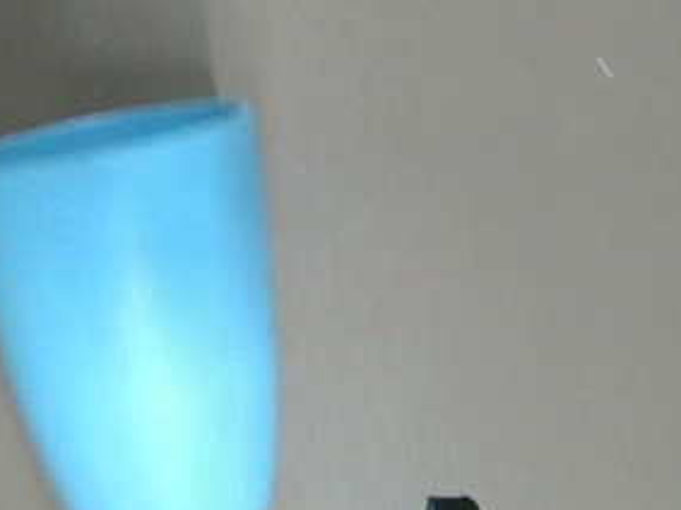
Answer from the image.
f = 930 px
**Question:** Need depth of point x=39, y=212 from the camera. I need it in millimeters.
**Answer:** 192

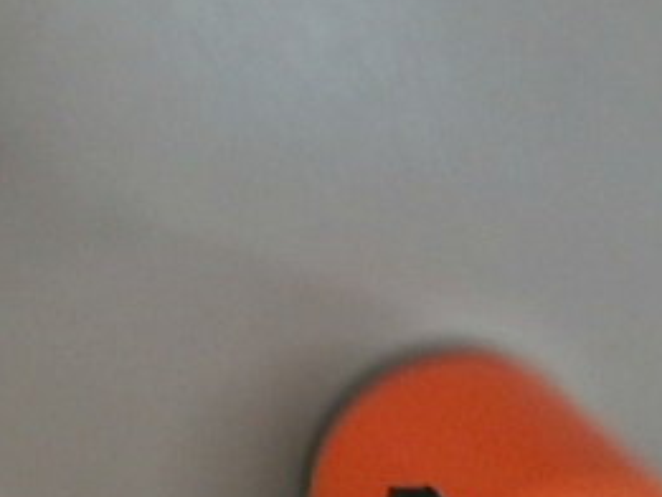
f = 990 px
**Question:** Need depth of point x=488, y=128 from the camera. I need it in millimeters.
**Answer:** 583

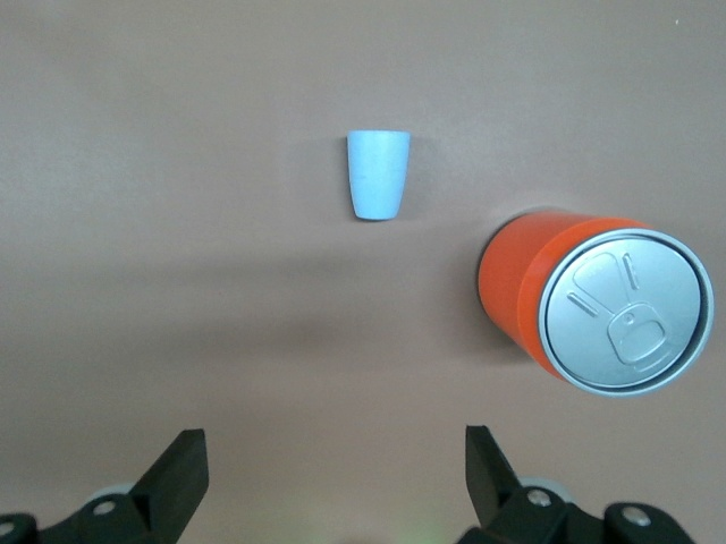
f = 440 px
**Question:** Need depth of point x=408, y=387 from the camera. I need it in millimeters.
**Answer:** 627

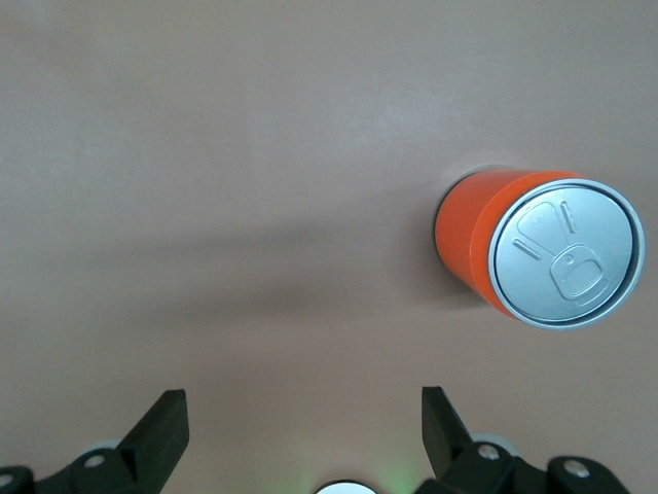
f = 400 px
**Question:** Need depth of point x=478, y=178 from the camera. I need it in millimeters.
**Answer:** 539

